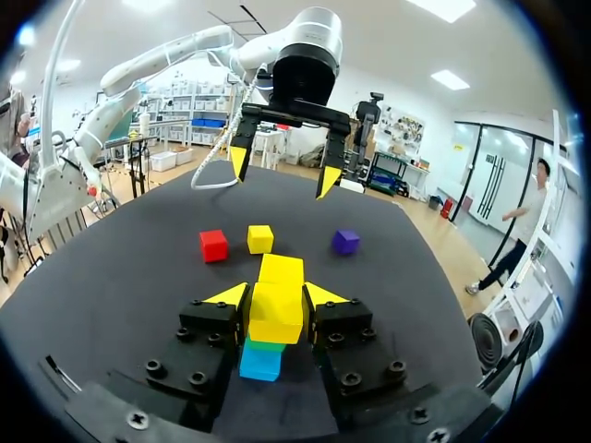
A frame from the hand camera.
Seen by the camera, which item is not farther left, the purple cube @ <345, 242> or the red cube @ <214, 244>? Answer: The purple cube
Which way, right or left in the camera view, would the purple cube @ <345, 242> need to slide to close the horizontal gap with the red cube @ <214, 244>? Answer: Left
